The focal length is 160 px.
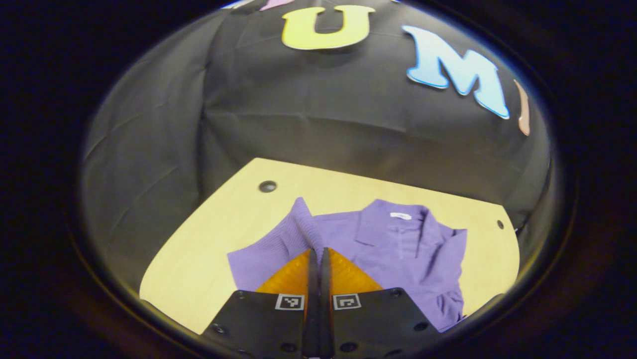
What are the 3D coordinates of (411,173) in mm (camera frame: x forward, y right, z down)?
(490, 325, -37)

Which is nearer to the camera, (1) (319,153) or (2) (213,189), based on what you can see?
(1) (319,153)

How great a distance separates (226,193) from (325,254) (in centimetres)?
38.6

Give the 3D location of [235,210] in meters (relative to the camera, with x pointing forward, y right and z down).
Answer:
(0.352, -0.208, 0.079)

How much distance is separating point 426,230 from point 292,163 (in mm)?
501

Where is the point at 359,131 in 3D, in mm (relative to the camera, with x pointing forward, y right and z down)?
(470, 130, -184)

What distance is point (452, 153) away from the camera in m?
0.387

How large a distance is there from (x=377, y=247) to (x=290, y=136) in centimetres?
50.1

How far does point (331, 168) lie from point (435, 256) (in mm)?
464

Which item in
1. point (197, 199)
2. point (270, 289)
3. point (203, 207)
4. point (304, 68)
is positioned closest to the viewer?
point (270, 289)

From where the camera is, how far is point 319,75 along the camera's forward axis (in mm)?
424

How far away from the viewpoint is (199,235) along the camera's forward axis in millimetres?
268

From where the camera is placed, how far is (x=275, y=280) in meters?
0.085

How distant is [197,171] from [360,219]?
94.6 centimetres

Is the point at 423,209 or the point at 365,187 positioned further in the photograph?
the point at 365,187

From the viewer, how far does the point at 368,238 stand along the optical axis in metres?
0.304

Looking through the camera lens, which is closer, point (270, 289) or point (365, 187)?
point (270, 289)

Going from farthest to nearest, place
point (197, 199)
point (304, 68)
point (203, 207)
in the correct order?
point (197, 199) → point (304, 68) → point (203, 207)

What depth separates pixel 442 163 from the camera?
422 mm

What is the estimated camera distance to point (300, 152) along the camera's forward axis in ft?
1.937

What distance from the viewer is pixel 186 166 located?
674 millimetres

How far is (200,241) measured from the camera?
0.256 meters

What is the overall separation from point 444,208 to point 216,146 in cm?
113.5
